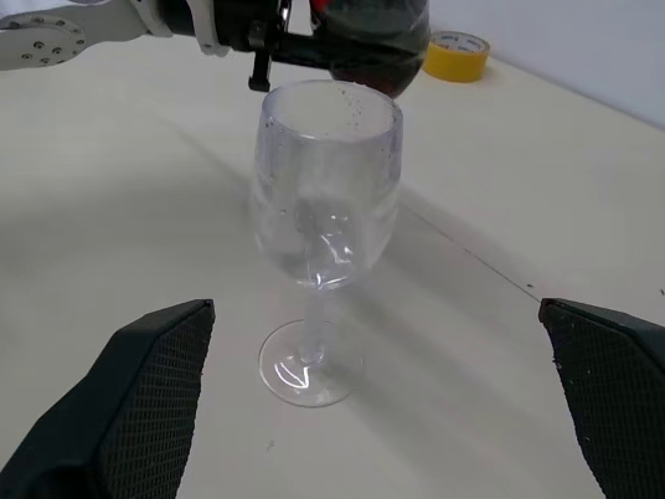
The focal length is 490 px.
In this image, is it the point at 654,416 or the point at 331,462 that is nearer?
the point at 654,416

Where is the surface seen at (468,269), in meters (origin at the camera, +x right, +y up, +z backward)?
(0.104, -0.016, -0.376)

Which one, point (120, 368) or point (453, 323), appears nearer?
point (120, 368)

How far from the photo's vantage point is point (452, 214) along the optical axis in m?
0.433

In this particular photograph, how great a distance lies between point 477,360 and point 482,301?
5.5 centimetres

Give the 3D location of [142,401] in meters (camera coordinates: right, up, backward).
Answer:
(-0.026, -0.021, -0.067)

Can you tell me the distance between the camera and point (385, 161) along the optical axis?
20.9 cm

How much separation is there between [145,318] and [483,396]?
24.7 cm

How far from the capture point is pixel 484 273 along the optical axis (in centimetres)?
37.3

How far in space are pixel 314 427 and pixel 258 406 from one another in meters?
0.033

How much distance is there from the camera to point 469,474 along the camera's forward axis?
0.818 ft

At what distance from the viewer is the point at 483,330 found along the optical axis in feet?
1.078

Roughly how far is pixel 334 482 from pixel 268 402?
5.6 centimetres

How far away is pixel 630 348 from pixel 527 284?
31.4 centimetres

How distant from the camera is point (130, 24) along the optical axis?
0.306 m

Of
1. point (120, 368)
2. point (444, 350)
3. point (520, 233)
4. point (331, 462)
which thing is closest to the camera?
point (120, 368)

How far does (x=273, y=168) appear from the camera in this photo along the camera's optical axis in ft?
0.662

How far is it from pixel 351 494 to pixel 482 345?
13.4 cm

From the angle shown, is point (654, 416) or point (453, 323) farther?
point (453, 323)

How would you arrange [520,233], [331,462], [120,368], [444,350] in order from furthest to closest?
[520,233] → [444,350] → [331,462] → [120,368]

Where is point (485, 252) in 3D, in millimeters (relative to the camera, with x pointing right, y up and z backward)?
(123, -3, -396)

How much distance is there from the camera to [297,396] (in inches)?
10.80

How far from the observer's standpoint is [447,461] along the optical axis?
254 millimetres
